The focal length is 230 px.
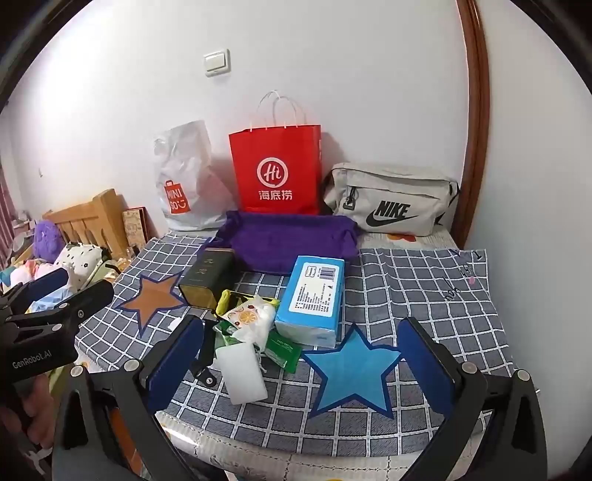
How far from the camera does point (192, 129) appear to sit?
472 millimetres

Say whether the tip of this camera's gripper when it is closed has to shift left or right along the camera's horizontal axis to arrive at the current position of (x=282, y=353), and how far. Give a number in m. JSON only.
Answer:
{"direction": "left", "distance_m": 0.028}

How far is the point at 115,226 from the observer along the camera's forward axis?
81.8 centimetres

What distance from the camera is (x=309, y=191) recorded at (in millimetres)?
590

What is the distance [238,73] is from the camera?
0.52 meters

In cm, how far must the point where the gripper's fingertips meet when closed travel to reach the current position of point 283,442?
21.4

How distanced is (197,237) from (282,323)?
434mm

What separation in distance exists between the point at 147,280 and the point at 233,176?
438 millimetres

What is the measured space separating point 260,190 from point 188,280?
1.099 feet

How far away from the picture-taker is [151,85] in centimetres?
53.3

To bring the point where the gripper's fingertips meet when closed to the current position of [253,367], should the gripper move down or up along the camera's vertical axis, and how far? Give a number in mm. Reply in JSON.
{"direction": "down", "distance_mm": 110}

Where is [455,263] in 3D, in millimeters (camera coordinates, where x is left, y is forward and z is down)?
(-376, 464, 28)

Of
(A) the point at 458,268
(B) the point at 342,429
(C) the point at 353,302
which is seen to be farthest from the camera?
(A) the point at 458,268

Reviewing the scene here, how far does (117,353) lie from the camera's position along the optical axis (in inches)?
11.61

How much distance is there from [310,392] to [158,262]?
507 mm

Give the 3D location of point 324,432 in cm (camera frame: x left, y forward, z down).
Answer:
(-2.9, 21.6, 22.3)

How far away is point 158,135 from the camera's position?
18.21 inches

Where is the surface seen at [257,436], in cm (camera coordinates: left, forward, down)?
(5.5, 21.6, 23.3)

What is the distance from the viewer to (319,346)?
0.33 metres

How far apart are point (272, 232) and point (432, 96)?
0.64 meters

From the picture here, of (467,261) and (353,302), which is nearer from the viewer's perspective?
(353,302)

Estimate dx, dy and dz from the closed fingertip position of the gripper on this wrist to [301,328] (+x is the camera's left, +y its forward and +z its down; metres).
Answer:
(0.000, 0.183, 0.072)

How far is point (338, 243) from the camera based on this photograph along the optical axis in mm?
551

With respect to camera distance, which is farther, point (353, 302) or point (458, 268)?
point (458, 268)

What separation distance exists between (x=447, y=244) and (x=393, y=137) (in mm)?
349

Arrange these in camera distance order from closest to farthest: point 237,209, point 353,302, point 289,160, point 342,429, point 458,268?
point 342,429 → point 353,302 → point 458,268 → point 289,160 → point 237,209

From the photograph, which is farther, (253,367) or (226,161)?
(226,161)
